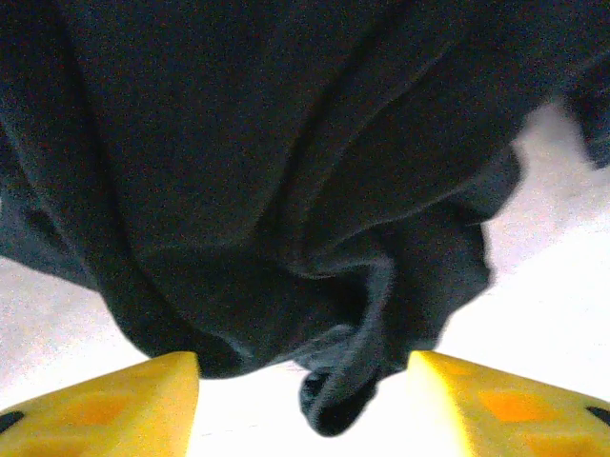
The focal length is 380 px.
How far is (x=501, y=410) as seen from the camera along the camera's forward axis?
71 mm

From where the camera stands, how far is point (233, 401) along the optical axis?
0.618ft

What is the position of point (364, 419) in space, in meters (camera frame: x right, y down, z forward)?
(0.039, 0.112, 0.220)

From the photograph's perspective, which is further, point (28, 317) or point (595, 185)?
point (595, 185)

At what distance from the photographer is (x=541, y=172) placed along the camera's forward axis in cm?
16.7

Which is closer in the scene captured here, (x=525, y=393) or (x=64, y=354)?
(x=525, y=393)

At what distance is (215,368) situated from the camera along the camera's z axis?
0.361ft

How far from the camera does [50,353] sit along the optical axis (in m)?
0.151

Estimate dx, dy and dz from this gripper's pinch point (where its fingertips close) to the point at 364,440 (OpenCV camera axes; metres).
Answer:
(0.040, 0.096, 0.138)

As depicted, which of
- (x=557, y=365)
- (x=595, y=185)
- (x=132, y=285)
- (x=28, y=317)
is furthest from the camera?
(x=557, y=365)

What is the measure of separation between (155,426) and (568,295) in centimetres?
23.2

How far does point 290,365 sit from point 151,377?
4.71 inches

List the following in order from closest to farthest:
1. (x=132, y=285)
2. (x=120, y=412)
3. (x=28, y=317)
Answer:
1. (x=120, y=412)
2. (x=132, y=285)
3. (x=28, y=317)

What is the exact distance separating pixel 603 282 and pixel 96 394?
260mm

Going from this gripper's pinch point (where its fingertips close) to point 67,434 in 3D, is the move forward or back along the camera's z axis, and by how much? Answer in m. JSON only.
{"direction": "back", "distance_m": 0.036}

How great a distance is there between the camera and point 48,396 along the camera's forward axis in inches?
2.68

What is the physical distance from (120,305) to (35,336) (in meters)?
0.091

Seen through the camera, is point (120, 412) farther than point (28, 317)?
No

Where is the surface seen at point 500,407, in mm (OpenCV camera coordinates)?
(38, 34, 71)

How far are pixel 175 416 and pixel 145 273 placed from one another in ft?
0.103

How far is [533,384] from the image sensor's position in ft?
0.231

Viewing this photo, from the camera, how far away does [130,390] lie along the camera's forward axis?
0.070 meters

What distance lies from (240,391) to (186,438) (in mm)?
107

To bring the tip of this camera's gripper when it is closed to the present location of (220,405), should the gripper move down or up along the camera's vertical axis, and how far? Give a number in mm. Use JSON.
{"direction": "down", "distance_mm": 53}

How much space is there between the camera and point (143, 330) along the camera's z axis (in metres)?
0.093

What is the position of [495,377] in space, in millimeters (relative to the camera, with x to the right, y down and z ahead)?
(39, 29, 73)

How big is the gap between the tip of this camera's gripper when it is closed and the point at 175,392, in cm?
3.1
